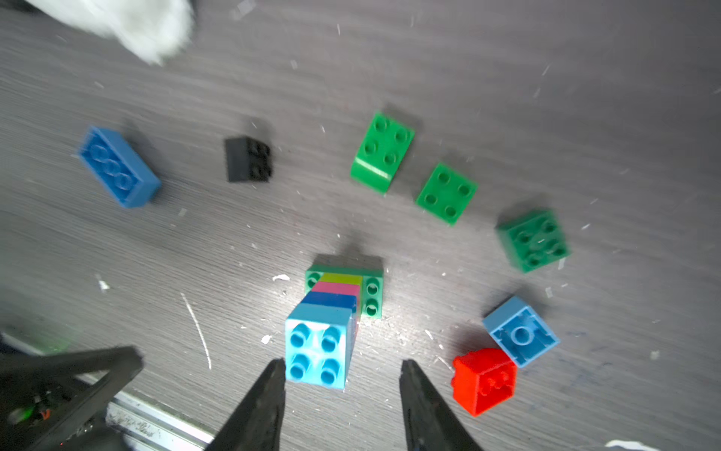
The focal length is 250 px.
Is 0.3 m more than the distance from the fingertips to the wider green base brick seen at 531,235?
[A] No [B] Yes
[B]
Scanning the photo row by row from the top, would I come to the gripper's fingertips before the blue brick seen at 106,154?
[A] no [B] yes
[A]
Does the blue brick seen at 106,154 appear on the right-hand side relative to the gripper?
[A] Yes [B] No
[B]
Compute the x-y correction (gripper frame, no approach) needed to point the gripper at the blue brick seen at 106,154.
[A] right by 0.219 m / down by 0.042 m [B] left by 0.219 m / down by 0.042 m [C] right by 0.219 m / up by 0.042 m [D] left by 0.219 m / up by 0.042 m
[D]
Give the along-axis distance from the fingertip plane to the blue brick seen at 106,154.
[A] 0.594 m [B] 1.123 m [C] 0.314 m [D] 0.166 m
[D]
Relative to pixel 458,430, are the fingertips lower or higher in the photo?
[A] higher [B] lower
[A]
